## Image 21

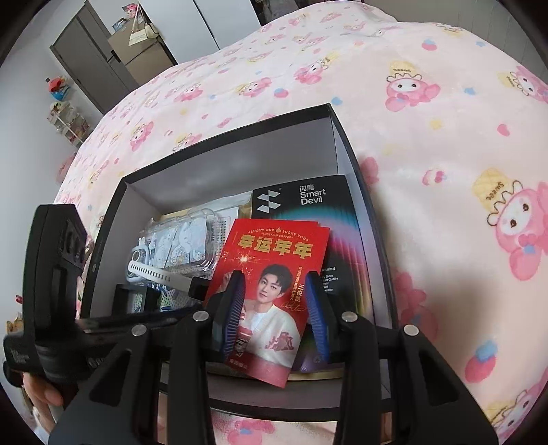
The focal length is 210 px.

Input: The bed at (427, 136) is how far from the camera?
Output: 16.6 centimetres
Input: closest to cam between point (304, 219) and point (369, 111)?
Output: Point (304, 219)
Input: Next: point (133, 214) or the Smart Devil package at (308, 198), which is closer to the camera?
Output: The Smart Devil package at (308, 198)
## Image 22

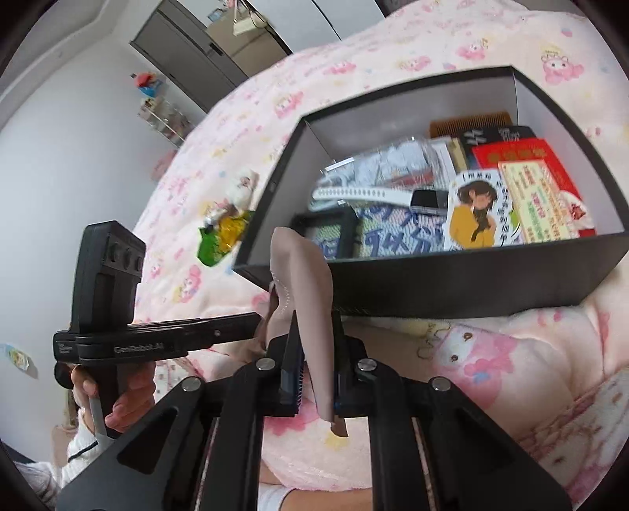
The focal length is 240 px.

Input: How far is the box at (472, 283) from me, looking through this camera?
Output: 11.8 centimetres
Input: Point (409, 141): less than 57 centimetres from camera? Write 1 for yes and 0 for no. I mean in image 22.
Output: 1
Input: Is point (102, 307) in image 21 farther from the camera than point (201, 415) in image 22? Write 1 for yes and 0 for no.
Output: 1
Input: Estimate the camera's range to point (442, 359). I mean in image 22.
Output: 14.0 centimetres
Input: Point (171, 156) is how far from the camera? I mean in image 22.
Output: 192.1 centimetres
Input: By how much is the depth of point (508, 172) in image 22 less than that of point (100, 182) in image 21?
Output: 26.1 centimetres
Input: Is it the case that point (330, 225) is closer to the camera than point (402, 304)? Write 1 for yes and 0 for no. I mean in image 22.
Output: 0
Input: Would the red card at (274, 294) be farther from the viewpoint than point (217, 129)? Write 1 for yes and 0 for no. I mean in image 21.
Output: 0
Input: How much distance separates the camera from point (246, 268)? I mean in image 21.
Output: 17.9 centimetres
